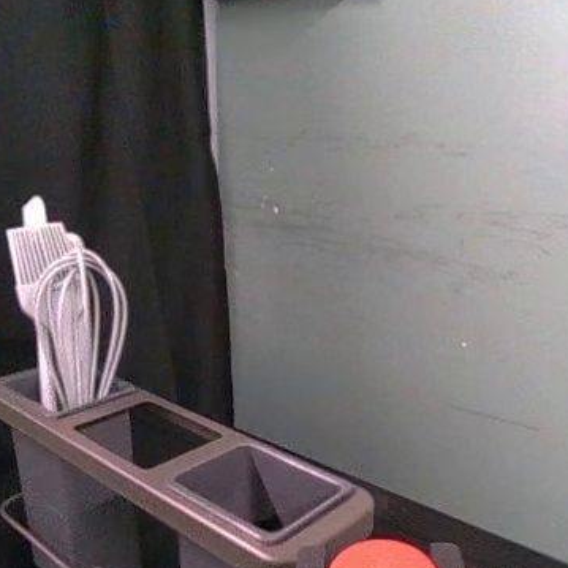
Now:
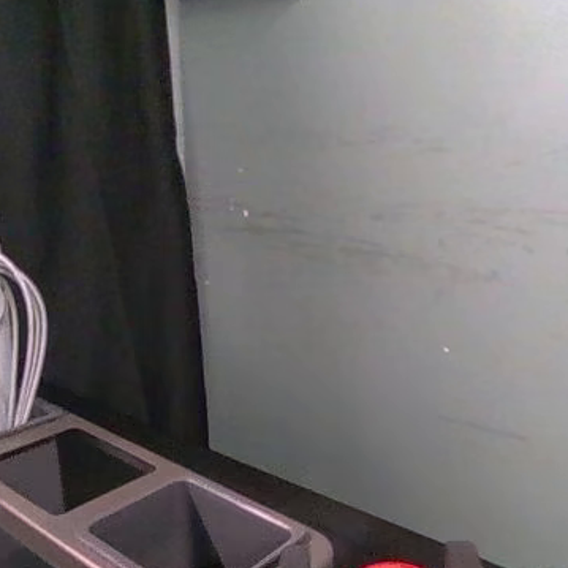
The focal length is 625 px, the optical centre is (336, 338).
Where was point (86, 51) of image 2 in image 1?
[129, 55]
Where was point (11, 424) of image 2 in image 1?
[94, 397]
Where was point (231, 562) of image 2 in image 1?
[290, 511]
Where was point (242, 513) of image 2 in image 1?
[299, 472]
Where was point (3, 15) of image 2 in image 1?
[54, 21]
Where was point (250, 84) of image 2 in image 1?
[283, 88]
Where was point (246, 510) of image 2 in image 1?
[300, 469]
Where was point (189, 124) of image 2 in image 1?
[222, 124]
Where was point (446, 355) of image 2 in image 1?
[464, 349]
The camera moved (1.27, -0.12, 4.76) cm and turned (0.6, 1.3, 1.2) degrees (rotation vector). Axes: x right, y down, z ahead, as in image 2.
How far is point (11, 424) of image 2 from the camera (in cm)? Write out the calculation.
Same point in image 1: (94, 397)
Lens distortion: small
Corrected for the turn = (94, 397) rotated by (-0.6, -1.3, -1.2) degrees = (79, 409)
Shift in x = 79 - 11 = 68 px
Pixels from centre = 79 - 336 = -257 px
Depth = (focal length * move right - pixels from centre * move ahead) / shift = (625 * 1.27 - (-257) * 4.76) / 68 = (793.75 - (-1223.32)) / 68 = 2017.07 / 68 = 29.7 cm
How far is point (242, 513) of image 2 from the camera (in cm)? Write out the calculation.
Same point in image 1: (299, 472)
Lens distortion: small
Corrected for the turn = (299, 472) rotated by (-0.6, -1.3, -1.2) degrees = (288, 480)
Shift in x = 288 - 242 = 46 px
Pixels from centre = 288 - 336 = -48 px
Depth = (focal length * move right - pixels from centre * move ahead) / shift = (625 * 1.27 - (-48) * 4.76) / 46 = (793.75 - (-228.48)) / 46 = 1022.23 / 46 = 22.2 cm
